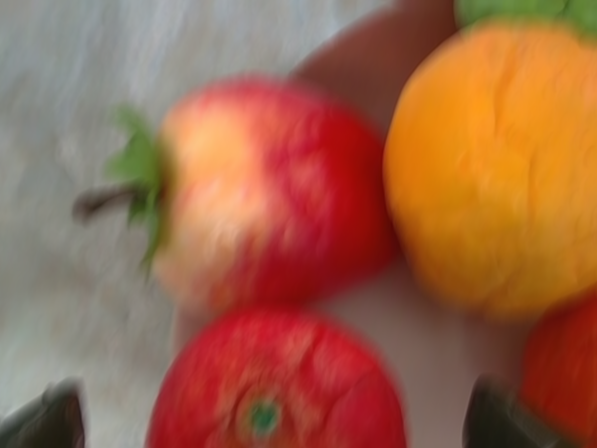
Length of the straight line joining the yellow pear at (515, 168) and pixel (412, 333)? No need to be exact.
The distance is about 66 millimetres.
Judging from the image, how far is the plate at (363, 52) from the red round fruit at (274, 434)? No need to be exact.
Approximately 127 millimetres.
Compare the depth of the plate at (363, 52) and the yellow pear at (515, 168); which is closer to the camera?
The yellow pear is closer.
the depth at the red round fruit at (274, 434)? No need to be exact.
About 83 millimetres.
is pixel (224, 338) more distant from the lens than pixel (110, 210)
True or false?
false
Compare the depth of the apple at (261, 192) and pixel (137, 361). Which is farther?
Pixel (137, 361) is the farther one.
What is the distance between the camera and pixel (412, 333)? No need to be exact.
The camera is 147 millimetres from pixel (412, 333).
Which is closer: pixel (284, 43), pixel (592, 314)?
The nearer one is pixel (592, 314).
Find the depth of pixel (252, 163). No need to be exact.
Close to 103 millimetres.
